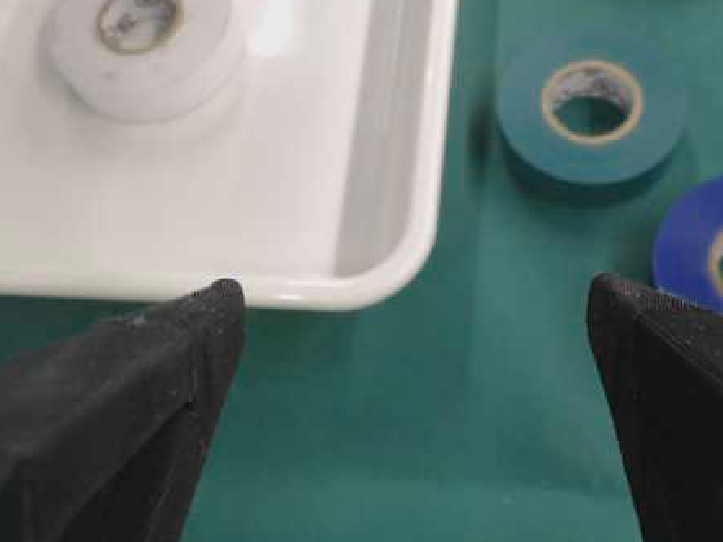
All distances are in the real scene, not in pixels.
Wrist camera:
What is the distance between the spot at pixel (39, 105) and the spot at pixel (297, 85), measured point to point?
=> roughly 4 inches
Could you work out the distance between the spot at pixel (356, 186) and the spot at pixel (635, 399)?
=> roughly 10 inches
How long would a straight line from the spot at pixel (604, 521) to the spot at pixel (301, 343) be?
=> roughly 5 inches
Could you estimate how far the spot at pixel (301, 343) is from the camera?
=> roughly 15 inches
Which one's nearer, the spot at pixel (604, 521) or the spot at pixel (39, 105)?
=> the spot at pixel (604, 521)
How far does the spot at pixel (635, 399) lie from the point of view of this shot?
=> roughly 6 inches
